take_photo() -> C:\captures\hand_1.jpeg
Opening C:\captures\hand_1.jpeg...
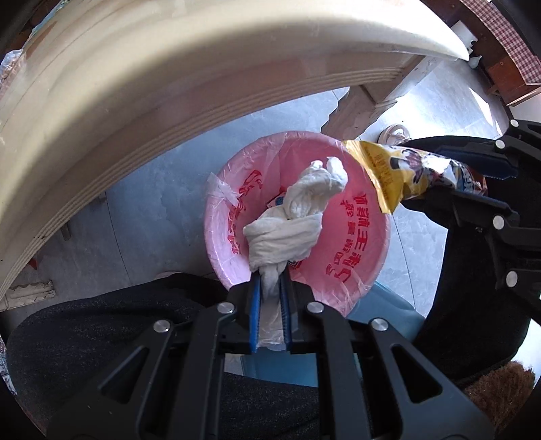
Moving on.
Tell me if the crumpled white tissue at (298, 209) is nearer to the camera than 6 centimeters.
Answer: no
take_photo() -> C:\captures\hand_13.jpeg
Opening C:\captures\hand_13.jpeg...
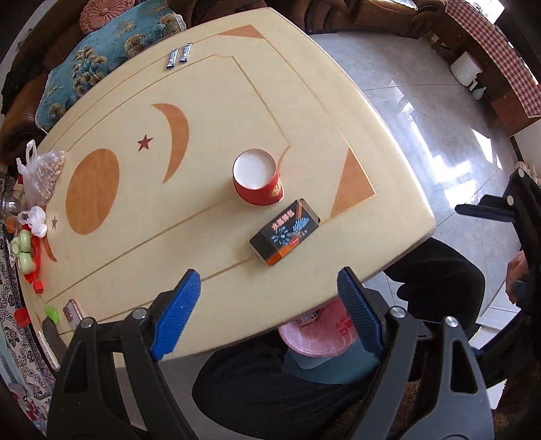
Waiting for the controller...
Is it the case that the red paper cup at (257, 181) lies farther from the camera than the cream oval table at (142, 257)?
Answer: no
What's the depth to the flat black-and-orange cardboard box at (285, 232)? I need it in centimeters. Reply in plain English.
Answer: The camera sees the flat black-and-orange cardboard box at (285, 232) at a depth of 29.3 centimeters.
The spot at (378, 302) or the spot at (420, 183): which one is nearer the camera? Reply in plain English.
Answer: Of the spot at (378, 302) and the spot at (420, 183), nearest the camera position is the spot at (378, 302).
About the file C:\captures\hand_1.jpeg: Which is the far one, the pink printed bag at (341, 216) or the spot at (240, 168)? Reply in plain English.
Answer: Given the pink printed bag at (341, 216) and the spot at (240, 168), the farther one from the lens is the pink printed bag at (341, 216).
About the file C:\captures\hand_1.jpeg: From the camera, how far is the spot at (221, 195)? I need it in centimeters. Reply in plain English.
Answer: The camera depth at the spot at (221, 195) is 25.4 centimeters.
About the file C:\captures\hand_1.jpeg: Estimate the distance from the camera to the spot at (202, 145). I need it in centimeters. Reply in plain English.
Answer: The spot at (202, 145) is at a depth of 52.7 centimeters.
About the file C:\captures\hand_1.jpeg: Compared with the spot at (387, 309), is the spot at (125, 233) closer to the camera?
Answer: no
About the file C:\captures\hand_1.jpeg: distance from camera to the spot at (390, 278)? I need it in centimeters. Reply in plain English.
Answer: The camera depth at the spot at (390, 278) is 54.4 centimeters.
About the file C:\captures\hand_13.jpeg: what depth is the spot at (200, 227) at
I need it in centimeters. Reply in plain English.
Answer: From where the picture was taken, the spot at (200, 227) is about 32.1 centimeters away.
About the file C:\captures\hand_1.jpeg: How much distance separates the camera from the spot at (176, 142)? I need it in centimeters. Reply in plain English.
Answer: The spot at (176, 142) sits 16.2 centimeters from the camera.
